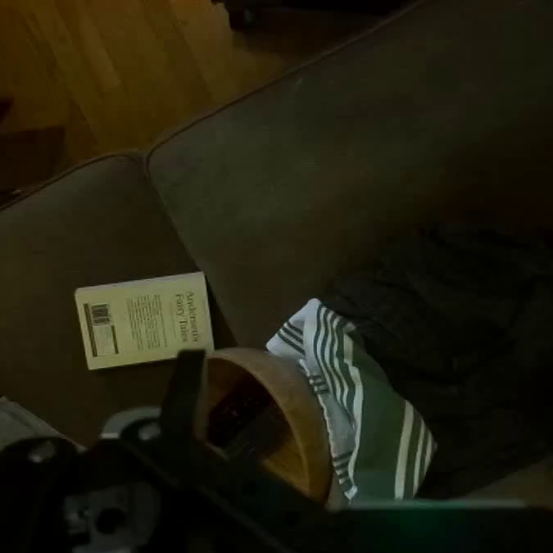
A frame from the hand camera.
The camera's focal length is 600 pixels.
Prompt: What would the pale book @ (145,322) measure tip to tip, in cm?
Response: 20.4 centimetres

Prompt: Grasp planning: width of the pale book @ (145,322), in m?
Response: 0.130 metres

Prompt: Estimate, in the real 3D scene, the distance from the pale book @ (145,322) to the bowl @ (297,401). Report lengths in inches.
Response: 11.6 inches

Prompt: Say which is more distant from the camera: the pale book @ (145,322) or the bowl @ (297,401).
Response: the pale book

